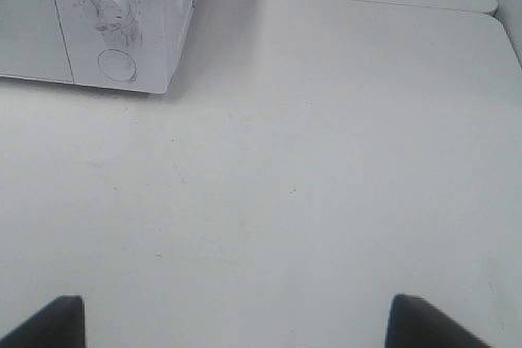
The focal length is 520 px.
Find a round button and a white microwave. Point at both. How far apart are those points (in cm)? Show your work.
Round button: at (116, 65), depth ~ 49.5 cm
White microwave: at (97, 26), depth ~ 44.4 cm
Gap in the image plane ~ 2.0 cm
Depth gap = 49.5 - 44.4 = 5.1 cm
Total distance = sqrt(gap in the image plane**2 + depth gap**2) = sqrt(2.0**2 + 5.1**2) = 5.5 cm
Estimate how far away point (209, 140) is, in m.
0.502
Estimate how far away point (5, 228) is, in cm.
42.5
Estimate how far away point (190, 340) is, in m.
0.372
